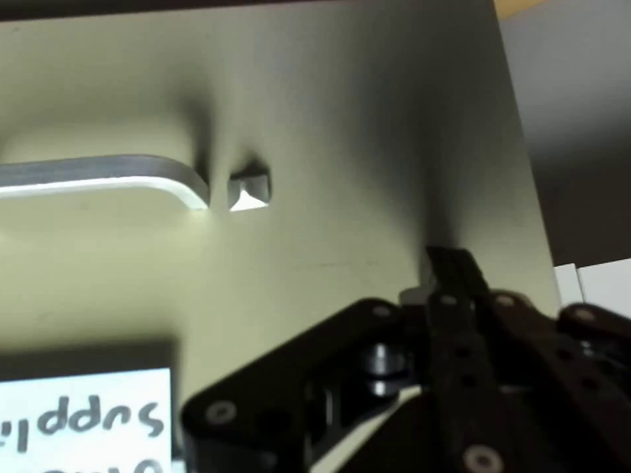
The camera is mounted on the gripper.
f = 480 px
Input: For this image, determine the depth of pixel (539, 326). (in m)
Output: 0.111
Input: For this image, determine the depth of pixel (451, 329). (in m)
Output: 0.106
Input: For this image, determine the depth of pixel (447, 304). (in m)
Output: 0.122
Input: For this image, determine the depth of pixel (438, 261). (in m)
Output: 0.151
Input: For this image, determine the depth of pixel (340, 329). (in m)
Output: 0.111
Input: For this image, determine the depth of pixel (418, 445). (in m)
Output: 0.081
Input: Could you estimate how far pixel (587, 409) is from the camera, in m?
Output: 0.077
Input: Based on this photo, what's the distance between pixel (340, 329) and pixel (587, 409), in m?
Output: 0.053
